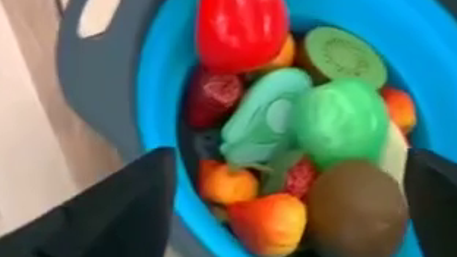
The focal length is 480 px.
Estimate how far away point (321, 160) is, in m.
0.231
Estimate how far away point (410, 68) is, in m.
0.274
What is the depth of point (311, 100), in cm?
23.5
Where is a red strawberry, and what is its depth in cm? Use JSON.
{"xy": [242, 12], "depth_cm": 22.6}
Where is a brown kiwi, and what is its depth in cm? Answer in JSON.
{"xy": [359, 212], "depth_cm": 20.7}
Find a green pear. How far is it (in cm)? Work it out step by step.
Pixel: (308, 118)
Opposite edges: (293, 128), (388, 117)
Span in the image = √((388 − 293)² + (128 − 117)²) = 96 px
Physical span ≈ 4.7 cm
Depth = focal length × physical span / span in the image = 480 × 4.7 / 96 = 23.5 cm
